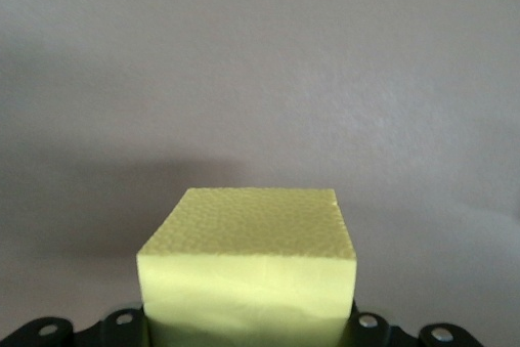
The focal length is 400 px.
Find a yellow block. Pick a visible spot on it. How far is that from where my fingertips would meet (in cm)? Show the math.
Where the fingertips would meet: at (256, 296), depth ≈ 16.4 cm
Yellow block: at (248, 269), depth ≈ 10.7 cm
Forward = object depth - fingertip depth = 10.7 - 16.4 = -5.7 cm
Right of the fingertips ≈ 0.1 cm
Down from the fingertips ≈ -2.9 cm
Straight-line distance = √(forward² + right² + down²) = √((-5.7)² + 0.1² + (-2.9)²) = 6.4 cm
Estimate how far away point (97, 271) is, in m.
0.23
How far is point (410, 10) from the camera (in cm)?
25.0
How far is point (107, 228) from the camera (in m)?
0.23
